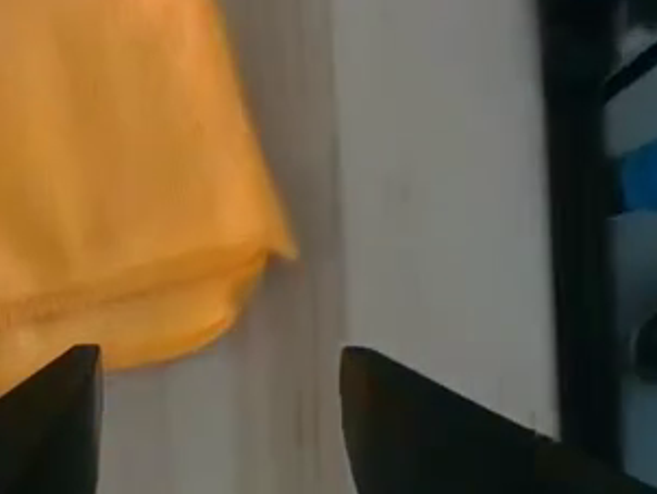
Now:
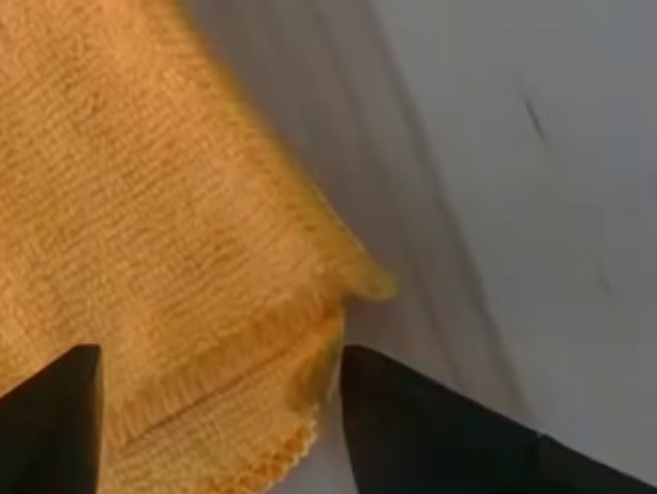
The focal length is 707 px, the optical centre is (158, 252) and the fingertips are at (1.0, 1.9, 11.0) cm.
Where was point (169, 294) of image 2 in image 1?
[166, 217]
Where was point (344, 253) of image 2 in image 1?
[277, 221]
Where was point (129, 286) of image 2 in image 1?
[144, 203]
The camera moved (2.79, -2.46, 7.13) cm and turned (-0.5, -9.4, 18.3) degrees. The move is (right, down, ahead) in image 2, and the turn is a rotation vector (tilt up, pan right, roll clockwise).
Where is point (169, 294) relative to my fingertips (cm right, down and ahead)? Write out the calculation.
In image 1: (166, 217)
Lens distortion: small
With the camera's turn undone = (166, 217) rotated by (0.5, 9.4, -18.3) degrees = (269, 191)
Parallax in y = 191 - 294 = -103 px
Pixels from centre = 191 - 252 = -61 px
Depth = (focal length × move down - pixels from centre × move ahead) / parallax = (707 × (-2.46) - (-61) × 7.13) / (-103) = (-1739.22 - (-434.93)) / (-103) = -1304.29 / (-103) = 12.7 cm
Right of the camera = (x - centre x) × depth / focal length = (169 - 158) × 12.7 / 707 = 0.2 cm
Down from the camera = (y - centre y) × depth / focal length = (294 - 252) × 12.7 / 707 = 0.8 cm
From the fingertips = (right, down, depth) - fingertips = (0.2, 0.8, 12.7) - (1.0, 1.9, 11.0) = (-0.8, -1.1, 1.7) cm
If I closed now, would that point be between the fingertips? no
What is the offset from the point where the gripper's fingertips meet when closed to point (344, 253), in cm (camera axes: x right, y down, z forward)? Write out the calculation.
In image 1: (277, 221)
Lens distortion: small
With the camera's turn undone = (277, 221) rotated by (0.5, 9.4, -18.3) degrees = (381, 157)
Parallax in y = 157 - 253 = -96 px
Pixels from centre = 157 - 252 = -95 px
Depth = (focal length × move down - pixels from centre × move ahead) / parallax = (707 × (-2.46) - (-95) × 7.13) / (-96) = (-1739.22 - (-677.35)) / (-96) = -1061.87 / (-96) = 11.1 cm
Right of the camera = (x - centre x) × depth / focal length = (344 - 158) × 11.1 / 707 = 2.9 cm
Down from the camera = (y - centre y) × depth / focal length = (253 - 252) × 11.1 / 707 = 0.0 cm
From the fingertips = (right, down, depth) - fingertips = (2.9, 0.0, 11.1) - (1.0, 1.9, 11.0) = (1.9, -1.9, 0.1) cm
If I closed now, would that point be between the fingertips? maybe
